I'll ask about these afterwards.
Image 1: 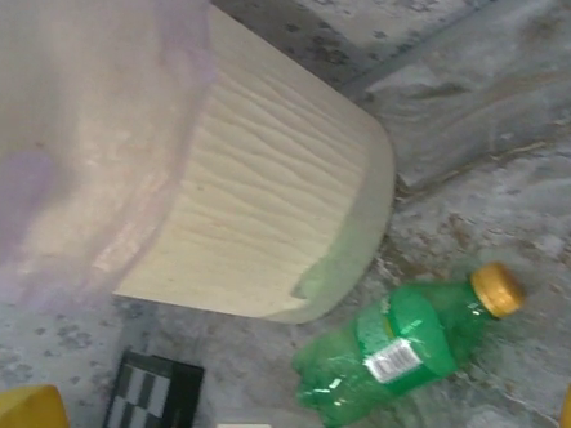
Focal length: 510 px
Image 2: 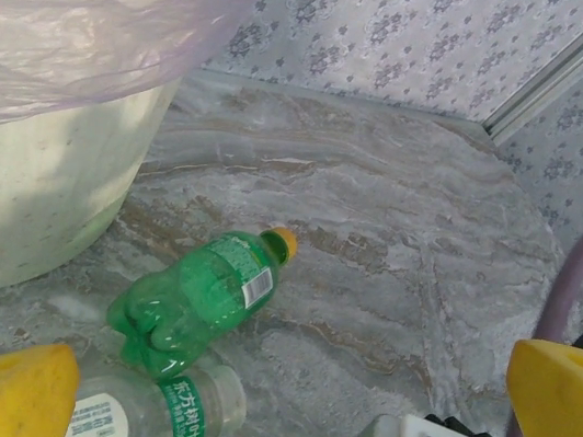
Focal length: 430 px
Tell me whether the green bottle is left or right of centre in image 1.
right
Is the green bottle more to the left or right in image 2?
left
